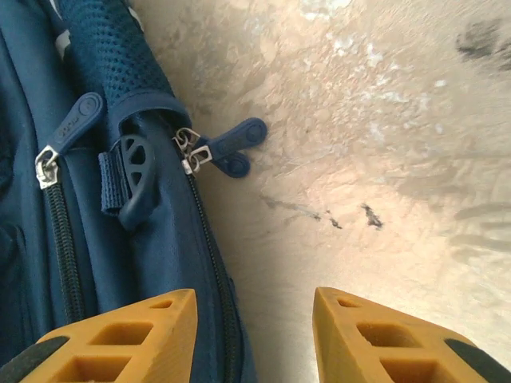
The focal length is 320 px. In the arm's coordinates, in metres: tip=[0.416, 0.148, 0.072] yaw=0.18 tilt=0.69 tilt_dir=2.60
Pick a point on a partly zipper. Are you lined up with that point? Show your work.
Partly zipper: at (88, 109)
Spot straight below the gripper: (326, 259)
Gap right in the picture ≈ -0.082 m
Gap up in the picture ≈ 0.067 m
Picture right, in the arm's axes = (cos(yaw), sin(yaw)) = (cos(0.18), sin(0.18)) = (0.984, 0.179)
Picture up, in the arm's axes = (-sin(yaw), cos(yaw)) = (-0.179, 0.984)
Move = gap right · picture right + gap up · picture up = -0.082 · (0.984, 0.179) + 0.067 · (-0.179, 0.984) = (-0.093, 0.051) m
Target = tip + move = (0.416, 0.148) + (-0.093, 0.051) = (0.323, 0.199) m
Length of the move = √((-0.093)² + 0.051²) = 0.106 m
Lined up (within 0.02 m)? 0.106 ≥ 0.02, so no
